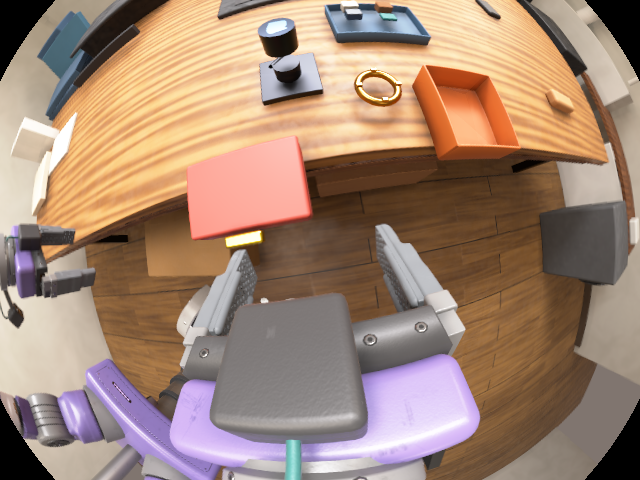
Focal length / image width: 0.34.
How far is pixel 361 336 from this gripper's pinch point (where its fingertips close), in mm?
97

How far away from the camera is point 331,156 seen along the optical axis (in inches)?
14.03

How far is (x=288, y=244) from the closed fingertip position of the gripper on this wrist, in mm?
988

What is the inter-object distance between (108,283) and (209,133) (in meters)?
1.938

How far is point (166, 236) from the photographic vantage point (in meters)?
0.795

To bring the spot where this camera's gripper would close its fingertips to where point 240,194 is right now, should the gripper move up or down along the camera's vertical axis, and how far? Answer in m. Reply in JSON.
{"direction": "up", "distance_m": 0.078}

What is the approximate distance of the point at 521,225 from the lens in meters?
1.058

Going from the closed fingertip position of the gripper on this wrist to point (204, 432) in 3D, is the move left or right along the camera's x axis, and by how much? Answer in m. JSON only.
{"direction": "left", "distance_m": 0.028}

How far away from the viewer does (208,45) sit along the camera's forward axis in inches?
14.37

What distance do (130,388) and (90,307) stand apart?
6.765 ft

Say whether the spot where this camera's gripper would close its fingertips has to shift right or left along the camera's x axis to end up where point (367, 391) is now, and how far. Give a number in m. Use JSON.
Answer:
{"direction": "right", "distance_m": 0.018}

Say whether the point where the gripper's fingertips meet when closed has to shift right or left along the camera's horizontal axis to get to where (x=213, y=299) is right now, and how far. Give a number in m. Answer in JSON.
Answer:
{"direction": "left", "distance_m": 0.054}

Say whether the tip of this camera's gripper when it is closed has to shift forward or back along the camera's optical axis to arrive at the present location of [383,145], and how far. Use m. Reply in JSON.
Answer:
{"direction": "forward", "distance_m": 0.193}

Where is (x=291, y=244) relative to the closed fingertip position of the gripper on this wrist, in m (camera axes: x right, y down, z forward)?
(-0.145, 0.014, 0.974)

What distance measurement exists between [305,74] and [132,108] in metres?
0.533

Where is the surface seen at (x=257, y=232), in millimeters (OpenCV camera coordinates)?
(-86, -10, 289)

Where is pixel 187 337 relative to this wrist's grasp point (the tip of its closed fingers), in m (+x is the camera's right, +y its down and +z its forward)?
(-0.058, 0.037, -0.075)

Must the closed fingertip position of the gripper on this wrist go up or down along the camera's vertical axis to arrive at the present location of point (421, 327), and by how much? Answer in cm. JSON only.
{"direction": "down", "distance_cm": 1.9}

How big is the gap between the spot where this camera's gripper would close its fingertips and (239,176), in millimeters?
213

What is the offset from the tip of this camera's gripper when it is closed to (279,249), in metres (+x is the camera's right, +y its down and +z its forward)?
(-0.211, 0.041, 0.977)
